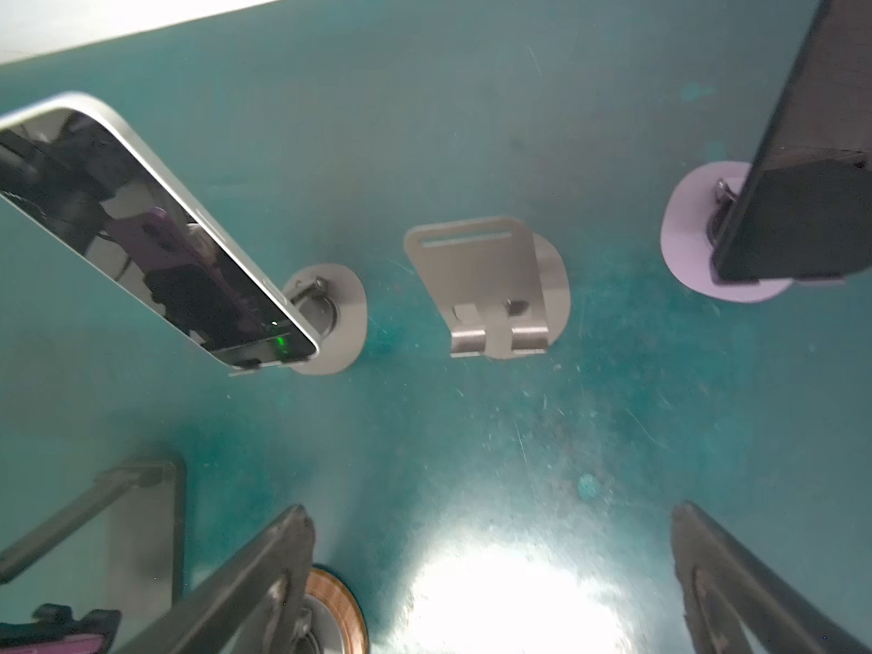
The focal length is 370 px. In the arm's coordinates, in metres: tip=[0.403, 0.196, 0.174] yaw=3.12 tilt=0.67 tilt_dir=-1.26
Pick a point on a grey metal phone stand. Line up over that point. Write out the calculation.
Grey metal phone stand: at (489, 284)
Spot straight below the gripper: (545, 435)
Gap right in the picture ~ -0.018 m
Gap up in the picture ~ 0.078 m
Picture right, in the arm's axes = (cos(yaw), sin(yaw)) = (cos(3.12), sin(3.12)) = (-1.000, 0.022)
Picture up, in the arm's axes = (-sin(yaw), cos(yaw)) = (-0.022, -1.000)
Move = gap right * picture right + gap up * picture up = -0.018 * (-1.000, 0.022) + 0.078 * (-0.022, -1.000) = (0.016, -0.078) m
New position = tip + move = (0.403, 0.196) + (0.016, -0.078) = (0.419, 0.118) m
Length of the move = sqrt(0.016**2 + (-0.078)**2) = 0.080 m
Already lined up (within 0.02 m)? 0.080 >= 0.02, so no
